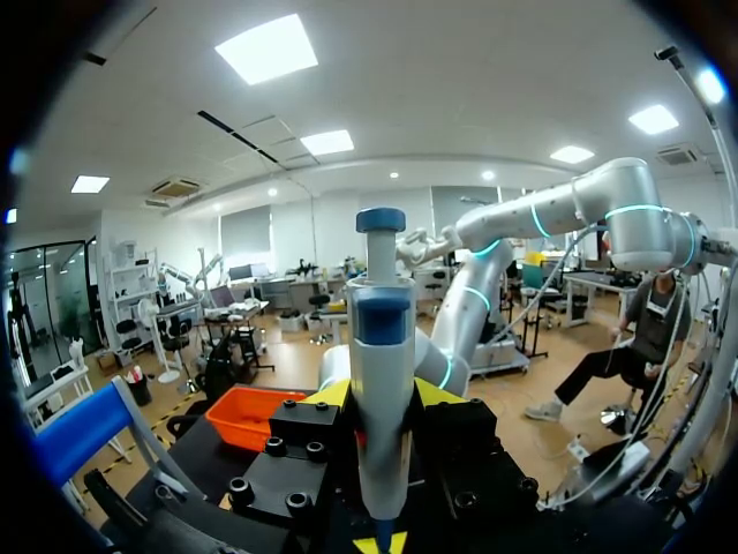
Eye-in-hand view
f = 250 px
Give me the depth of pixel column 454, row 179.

437 cm.

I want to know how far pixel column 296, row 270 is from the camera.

439 cm.

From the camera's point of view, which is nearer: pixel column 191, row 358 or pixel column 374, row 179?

Pixel column 191, row 358.

